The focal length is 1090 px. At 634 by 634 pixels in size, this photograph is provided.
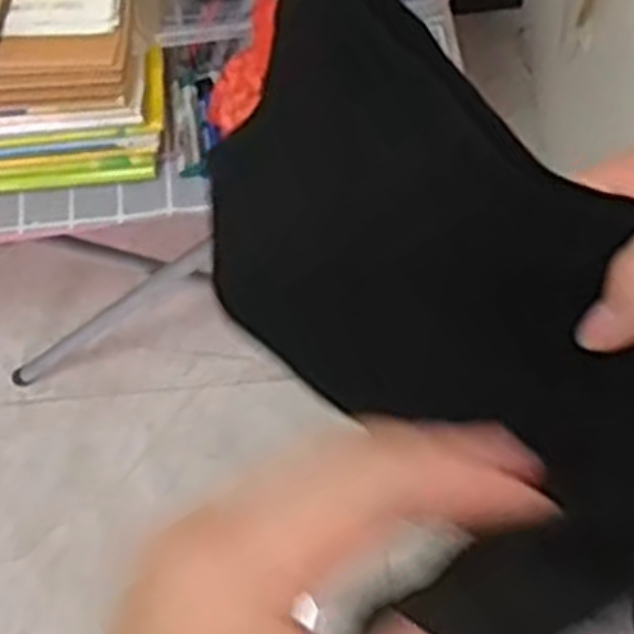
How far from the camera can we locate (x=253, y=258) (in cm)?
38.3

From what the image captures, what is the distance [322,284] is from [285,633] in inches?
7.97

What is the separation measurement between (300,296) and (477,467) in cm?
17.3

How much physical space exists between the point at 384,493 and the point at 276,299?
0.177 meters

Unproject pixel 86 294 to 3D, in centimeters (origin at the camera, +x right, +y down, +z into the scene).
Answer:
(-28.0, -2.7, 131.7)

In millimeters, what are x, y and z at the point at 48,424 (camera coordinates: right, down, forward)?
(-311, 123, 1263)

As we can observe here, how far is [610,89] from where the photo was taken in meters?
0.938

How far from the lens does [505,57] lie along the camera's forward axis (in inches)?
54.58

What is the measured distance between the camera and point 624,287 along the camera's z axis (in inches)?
12.12

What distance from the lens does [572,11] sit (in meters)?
0.995

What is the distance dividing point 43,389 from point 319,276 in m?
0.949

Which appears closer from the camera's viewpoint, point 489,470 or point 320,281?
point 489,470

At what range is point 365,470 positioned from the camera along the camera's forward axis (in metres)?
0.216

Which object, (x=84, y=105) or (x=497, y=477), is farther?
(x=84, y=105)

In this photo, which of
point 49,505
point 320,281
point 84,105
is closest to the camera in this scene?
point 320,281

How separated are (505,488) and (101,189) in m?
0.658

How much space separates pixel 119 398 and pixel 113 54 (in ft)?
1.900

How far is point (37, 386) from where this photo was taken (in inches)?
50.63

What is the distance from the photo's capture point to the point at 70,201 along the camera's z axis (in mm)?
840

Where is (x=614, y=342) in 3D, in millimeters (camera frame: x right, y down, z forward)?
(85, 7, 316)

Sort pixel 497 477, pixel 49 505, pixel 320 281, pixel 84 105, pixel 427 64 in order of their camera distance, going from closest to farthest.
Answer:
pixel 497 477, pixel 427 64, pixel 320 281, pixel 84 105, pixel 49 505

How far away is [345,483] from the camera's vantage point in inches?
8.43
